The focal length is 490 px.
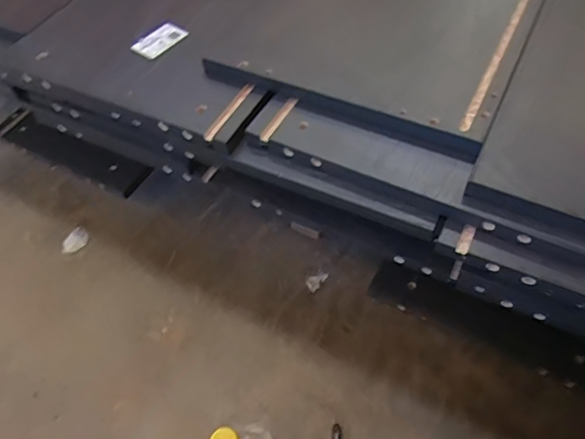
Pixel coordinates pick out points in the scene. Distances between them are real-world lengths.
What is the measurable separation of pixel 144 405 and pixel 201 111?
0.452m

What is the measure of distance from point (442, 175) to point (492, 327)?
288 mm

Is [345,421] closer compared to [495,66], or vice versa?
[495,66]

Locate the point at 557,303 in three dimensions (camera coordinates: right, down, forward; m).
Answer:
(0.246, 0.078, 0.446)

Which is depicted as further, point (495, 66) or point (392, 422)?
point (392, 422)

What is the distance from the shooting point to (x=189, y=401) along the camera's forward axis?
0.730 meters

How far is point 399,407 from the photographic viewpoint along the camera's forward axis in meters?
0.696

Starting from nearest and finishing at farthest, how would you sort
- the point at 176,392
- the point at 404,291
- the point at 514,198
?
the point at 514,198 < the point at 404,291 < the point at 176,392

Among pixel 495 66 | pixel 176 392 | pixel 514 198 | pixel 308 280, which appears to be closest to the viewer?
pixel 514 198

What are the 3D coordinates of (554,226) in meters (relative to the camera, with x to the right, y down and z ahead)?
(0.225, 0.006, 0.413)

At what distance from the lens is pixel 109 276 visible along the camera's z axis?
33.83 inches

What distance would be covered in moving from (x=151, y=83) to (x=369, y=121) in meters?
0.257

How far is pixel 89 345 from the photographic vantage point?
787 millimetres

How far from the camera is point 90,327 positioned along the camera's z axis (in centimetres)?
80.4

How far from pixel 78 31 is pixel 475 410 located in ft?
2.462

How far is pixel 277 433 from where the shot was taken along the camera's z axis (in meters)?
0.691

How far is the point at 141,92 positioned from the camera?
56.0cm

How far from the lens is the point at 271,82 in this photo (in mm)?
537

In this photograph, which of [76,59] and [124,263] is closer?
[76,59]

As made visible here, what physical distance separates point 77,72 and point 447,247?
46.7 cm

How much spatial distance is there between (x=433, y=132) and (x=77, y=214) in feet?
2.372

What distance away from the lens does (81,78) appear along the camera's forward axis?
582 mm

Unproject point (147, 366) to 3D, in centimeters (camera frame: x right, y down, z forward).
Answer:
(-22.5, 22.8, 76.9)
